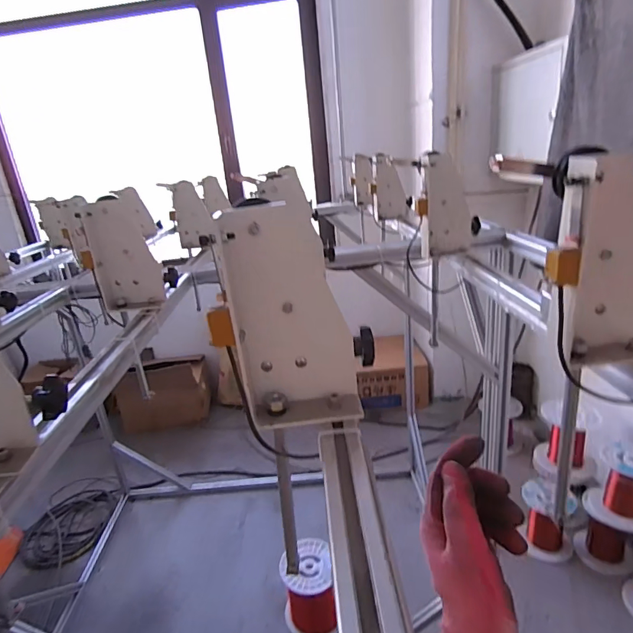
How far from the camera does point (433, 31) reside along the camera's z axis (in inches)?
73.86

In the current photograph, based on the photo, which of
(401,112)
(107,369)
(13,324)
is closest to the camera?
(107,369)

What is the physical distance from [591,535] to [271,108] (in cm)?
244.1

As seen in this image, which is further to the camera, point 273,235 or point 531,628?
point 531,628

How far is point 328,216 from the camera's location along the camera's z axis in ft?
5.50

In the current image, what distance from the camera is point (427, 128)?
204.4 cm

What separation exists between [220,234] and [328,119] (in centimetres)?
235.8

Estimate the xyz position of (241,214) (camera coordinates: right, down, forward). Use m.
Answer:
(-0.054, -0.072, 0.300)

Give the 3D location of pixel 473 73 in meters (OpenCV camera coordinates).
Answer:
(0.670, -1.057, 1.919)

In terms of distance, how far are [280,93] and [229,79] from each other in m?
0.29

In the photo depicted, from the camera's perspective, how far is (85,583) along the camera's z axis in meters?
1.64

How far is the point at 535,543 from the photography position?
1624 millimetres

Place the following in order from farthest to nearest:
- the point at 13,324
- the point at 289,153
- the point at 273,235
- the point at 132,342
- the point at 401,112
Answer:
1. the point at 289,153
2. the point at 401,112
3. the point at 13,324
4. the point at 132,342
5. the point at 273,235

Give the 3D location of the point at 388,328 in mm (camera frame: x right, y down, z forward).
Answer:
(418, 72, 2621)

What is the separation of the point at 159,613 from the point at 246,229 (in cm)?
172.3

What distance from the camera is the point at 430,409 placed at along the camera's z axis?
8.169 feet

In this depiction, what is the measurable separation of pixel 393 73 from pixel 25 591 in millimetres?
2784

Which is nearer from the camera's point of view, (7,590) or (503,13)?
(7,590)

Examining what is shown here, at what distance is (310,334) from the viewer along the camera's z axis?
0.35 m

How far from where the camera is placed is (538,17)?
1787 millimetres

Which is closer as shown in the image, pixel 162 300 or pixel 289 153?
pixel 162 300

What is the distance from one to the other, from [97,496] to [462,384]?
1982mm

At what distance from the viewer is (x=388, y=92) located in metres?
2.21
